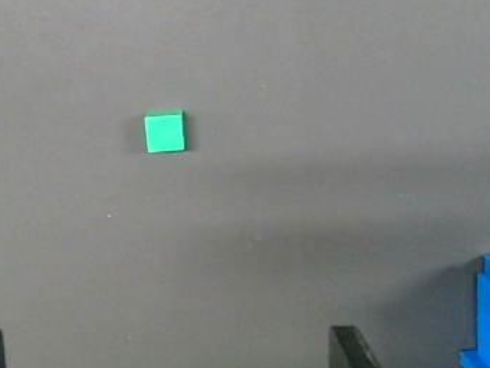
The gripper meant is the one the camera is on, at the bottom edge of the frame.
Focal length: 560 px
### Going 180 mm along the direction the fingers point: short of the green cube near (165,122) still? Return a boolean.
True

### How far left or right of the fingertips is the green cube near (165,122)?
Close to 2.7 cm to the left.

